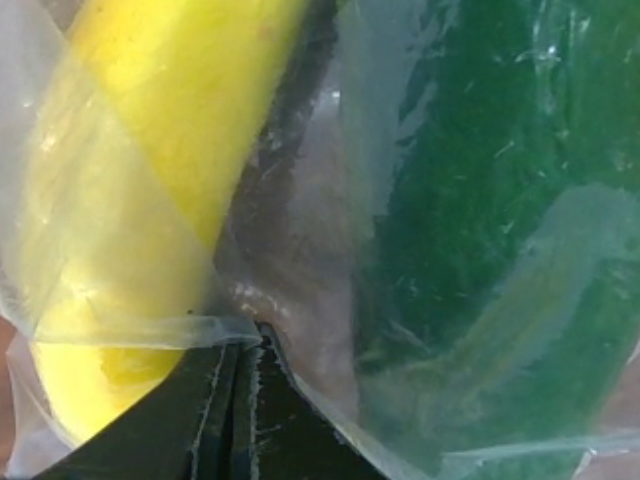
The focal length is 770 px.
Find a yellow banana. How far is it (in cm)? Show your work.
Pixel: (182, 32)
Endpoints: (69, 34), (268, 106)
Size in the image = √((268 − 69)² + (106 − 34)²) = 212 px
Actual size ≈ 3.3 cm
Depth = focal length × actual size / size in the image = 770 × 3.3 / 212 = 12.0 cm
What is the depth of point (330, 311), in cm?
16.0
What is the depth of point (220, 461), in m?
0.083
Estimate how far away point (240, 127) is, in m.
0.127
